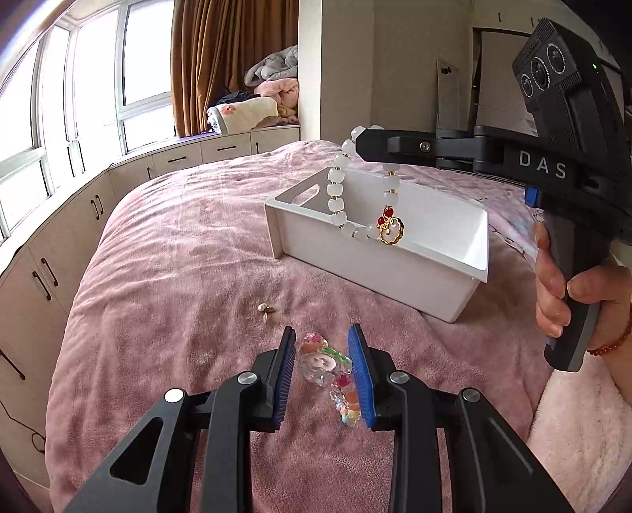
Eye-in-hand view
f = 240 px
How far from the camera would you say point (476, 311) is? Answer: ~0.284 m
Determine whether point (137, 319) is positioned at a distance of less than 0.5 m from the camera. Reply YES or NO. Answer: YES
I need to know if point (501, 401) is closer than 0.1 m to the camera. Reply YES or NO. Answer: NO
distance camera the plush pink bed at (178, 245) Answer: ~0.378 m
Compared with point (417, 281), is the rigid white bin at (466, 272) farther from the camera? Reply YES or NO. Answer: NO
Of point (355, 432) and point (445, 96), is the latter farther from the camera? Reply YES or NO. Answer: YES
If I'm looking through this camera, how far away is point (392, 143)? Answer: ~0.105 m
